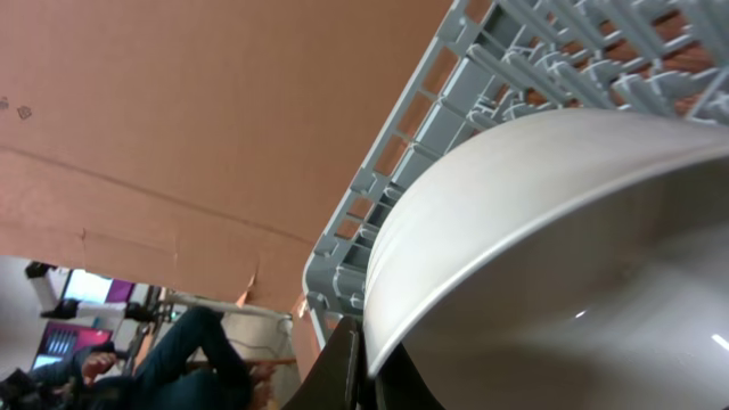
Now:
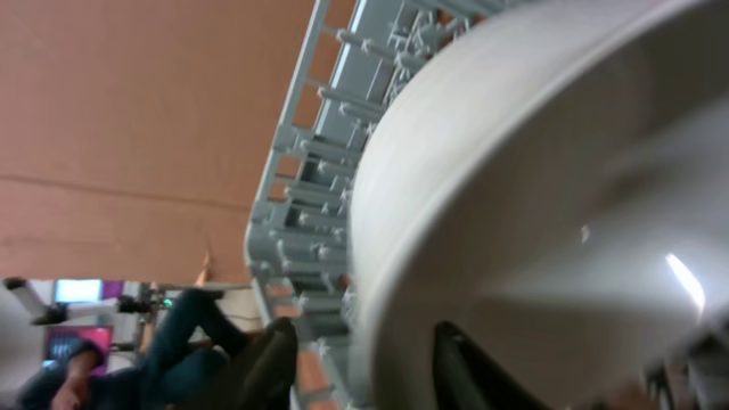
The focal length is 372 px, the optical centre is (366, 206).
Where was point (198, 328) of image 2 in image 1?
[199, 348]
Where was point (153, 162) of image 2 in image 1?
[228, 182]
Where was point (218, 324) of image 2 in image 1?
[218, 346]
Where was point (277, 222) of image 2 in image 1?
[337, 257]
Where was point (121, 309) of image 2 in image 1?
[128, 315]
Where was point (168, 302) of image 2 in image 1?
[174, 316]
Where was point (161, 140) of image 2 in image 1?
[240, 163]
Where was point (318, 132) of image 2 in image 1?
[394, 180]
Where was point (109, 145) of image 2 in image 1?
[195, 161]
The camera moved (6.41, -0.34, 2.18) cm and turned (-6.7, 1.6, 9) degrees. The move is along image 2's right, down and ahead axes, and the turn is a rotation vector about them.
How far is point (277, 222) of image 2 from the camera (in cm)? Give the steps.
Same point in image 1: (337, 257)
Lens distortion: small
Corrected for the turn = (337, 257) rotated by (6.7, -1.6, -9) degrees = (332, 218)
Shift in x = 332 - 277 = 55 px
Pixels from centre = 332 - 366 = -34 px
Depth = (focal length * move right - pixels from centre * move ahead) / shift = (372 * 6.41 - (-34) * 2.18) / 55 = (2384.52 - (-74.12)) / 55 = 2458.64 / 55 = 44.7 cm
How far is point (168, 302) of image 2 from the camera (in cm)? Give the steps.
Same point in image 1: (174, 316)
Lens distortion: small
Corrected for the turn = (174, 316) rotated by (6.7, -1.6, -9) degrees = (183, 300)
Shift in x = 183 - 168 = 15 px
Pixels from centre = 183 - 366 = -183 px
Depth = (focal length * move right - pixels from centre * move ahead) / shift = (372 * 6.41 - (-183) * 2.18) / 15 = (2384.52 - (-398.94)) / 15 = 2783.46 / 15 = 185.6 cm
